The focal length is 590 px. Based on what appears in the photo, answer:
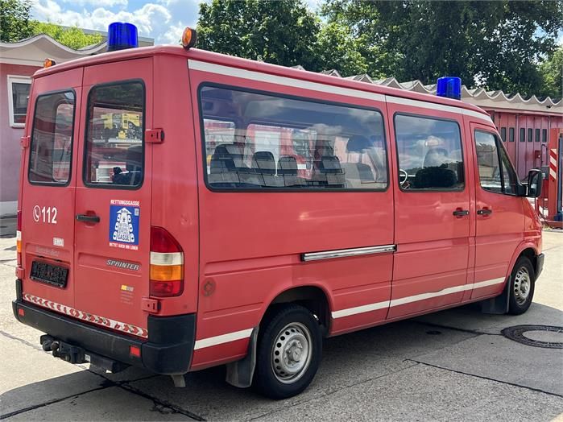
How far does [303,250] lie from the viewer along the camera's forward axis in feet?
14.9

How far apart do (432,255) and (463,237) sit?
57cm

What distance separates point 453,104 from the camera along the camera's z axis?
6195mm

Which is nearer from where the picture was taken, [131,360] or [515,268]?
[131,360]

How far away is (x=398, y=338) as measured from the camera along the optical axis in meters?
6.24

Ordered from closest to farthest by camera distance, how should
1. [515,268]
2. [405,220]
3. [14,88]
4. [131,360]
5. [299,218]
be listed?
[131,360] → [299,218] → [405,220] → [515,268] → [14,88]

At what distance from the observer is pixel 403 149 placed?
5496 millimetres

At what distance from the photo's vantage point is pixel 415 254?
218 inches

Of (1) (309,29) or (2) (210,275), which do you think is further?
(1) (309,29)

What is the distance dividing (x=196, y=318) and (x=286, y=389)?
3.52 feet

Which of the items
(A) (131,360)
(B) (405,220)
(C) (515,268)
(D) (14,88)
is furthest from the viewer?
(D) (14,88)

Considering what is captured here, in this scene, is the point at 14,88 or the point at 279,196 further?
the point at 14,88

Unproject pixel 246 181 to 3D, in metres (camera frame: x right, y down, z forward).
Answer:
(-0.25, -0.21, 4.21)

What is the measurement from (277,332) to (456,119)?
3.18 metres

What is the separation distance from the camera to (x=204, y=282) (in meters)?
3.91

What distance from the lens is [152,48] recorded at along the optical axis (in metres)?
3.83

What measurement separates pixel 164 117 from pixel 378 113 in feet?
7.24

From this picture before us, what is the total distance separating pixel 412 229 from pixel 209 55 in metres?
2.56

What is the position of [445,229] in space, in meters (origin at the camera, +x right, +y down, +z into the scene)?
(1.61, 0.18, 5.86)

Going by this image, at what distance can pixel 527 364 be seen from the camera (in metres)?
5.38

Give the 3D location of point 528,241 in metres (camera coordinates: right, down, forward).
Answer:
(3.00, 0.37, 7.21)

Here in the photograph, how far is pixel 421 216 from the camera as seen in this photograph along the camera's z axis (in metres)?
5.58

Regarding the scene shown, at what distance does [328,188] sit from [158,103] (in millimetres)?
1605
